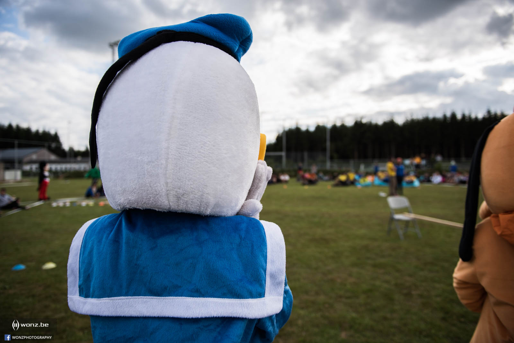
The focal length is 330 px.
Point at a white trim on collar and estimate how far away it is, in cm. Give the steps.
Location: (185, 302)
Endpoints: (68, 298), (284, 285)
Apparent size = √((284 − 68)² + (298 − 285)²) = 216 px
Real size ≈ 49.7 cm
Distance from the camera = focal length × real size ÷ apparent size = 330 × 49.7 ÷ 216 = 75.9 cm
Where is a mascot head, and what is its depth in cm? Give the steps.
Location: (179, 119)
Endpoints: (160, 210), (200, 17)
Apparent size = √((200 − 160)² + (210 − 17)²) = 197 px
Real size ≈ 46.1 cm
Distance from the camera = focal length × real size ÷ apparent size = 330 × 46.1 ÷ 197 = 77.2 cm
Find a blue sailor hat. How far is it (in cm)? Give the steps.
Location: (153, 38)
Endpoints: (94, 98), (237, 15)
Apparent size = √((237 − 94)² + (98 − 15)²) = 165 px
Real size ≈ 43.6 cm
Distance from the camera = focal length × real size ÷ apparent size = 330 × 43.6 ÷ 165 = 87.2 cm
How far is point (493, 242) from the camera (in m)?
1.213
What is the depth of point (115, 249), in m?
0.799
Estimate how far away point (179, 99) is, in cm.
74.4
